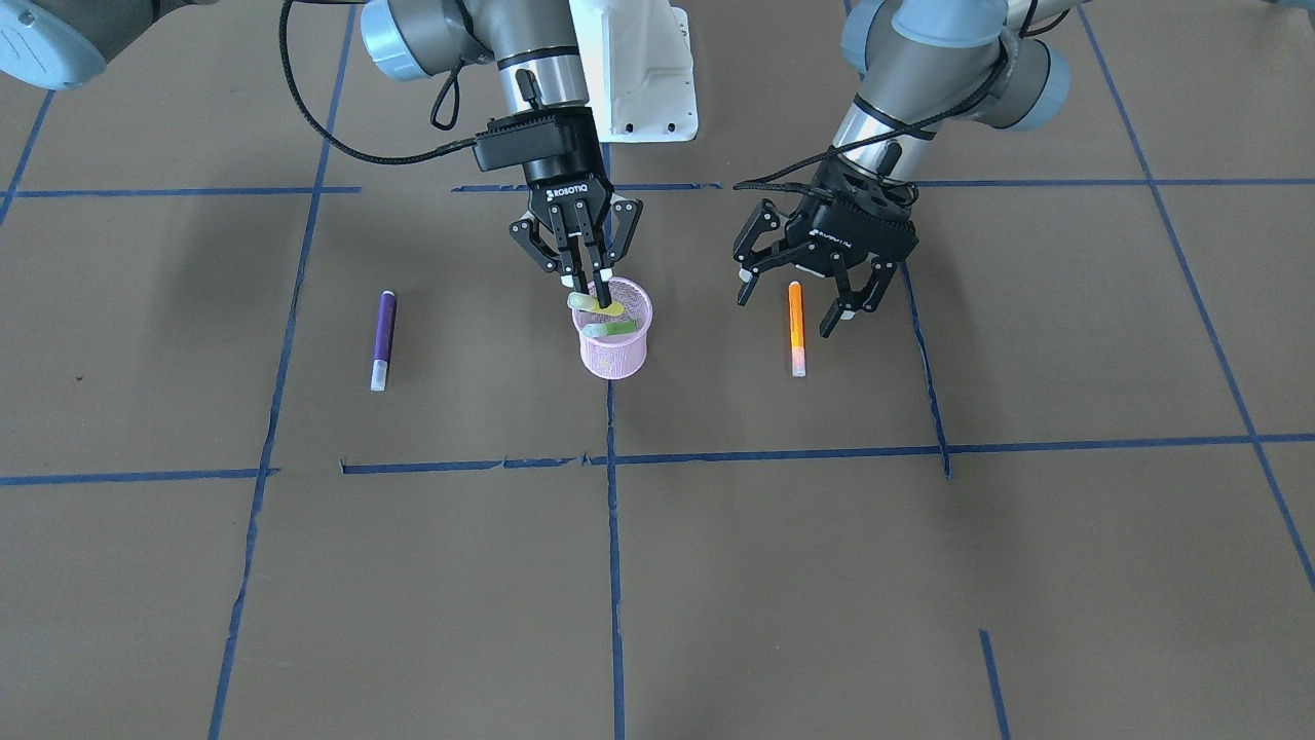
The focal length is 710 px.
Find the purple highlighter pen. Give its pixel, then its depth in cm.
(385, 327), 88.3 cm
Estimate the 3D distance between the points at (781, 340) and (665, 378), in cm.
16.0
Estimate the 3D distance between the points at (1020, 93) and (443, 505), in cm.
70.3
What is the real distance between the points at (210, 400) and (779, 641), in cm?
71.6
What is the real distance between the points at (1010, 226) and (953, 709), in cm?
64.8
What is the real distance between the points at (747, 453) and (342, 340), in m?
0.517
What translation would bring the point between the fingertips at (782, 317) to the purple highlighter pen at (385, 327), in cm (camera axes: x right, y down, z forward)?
-46.6, 0.0, 16.0
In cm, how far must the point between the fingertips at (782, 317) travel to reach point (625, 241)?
18.0
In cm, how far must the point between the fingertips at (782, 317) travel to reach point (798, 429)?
18.9
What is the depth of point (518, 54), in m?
0.606
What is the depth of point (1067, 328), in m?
0.931
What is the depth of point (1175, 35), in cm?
118.0
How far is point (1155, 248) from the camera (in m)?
0.992
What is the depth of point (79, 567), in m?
0.759
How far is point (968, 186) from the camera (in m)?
1.017
